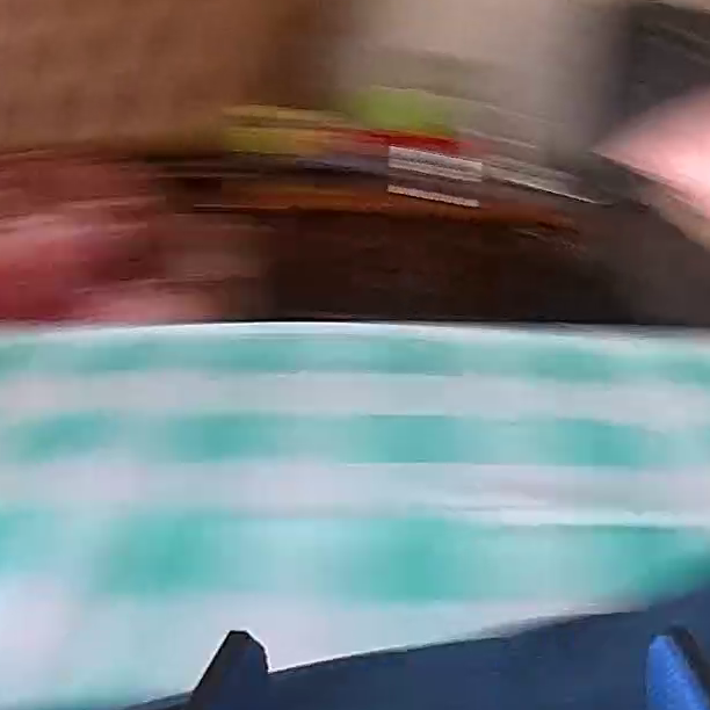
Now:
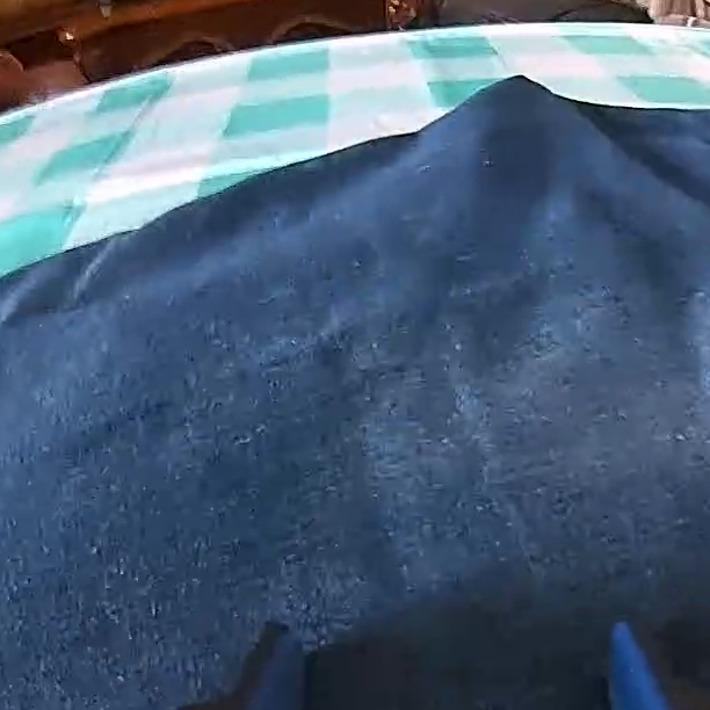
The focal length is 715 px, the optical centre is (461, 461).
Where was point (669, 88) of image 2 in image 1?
out of view
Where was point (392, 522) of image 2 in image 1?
out of view
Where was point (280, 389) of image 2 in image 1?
out of view
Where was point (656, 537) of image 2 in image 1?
out of view
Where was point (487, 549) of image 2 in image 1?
out of view
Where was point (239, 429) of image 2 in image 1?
out of view
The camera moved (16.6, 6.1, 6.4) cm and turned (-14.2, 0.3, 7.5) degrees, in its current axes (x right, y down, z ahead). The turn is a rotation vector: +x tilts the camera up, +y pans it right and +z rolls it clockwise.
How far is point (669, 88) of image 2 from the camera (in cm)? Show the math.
Same point in image 1: out of view, so can't triangulate
Depth by eye ≈ 37.0 cm
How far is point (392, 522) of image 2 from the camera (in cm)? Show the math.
Same point in image 1: out of view, so can't triangulate
Depth by eye ≈ 14.4 cm
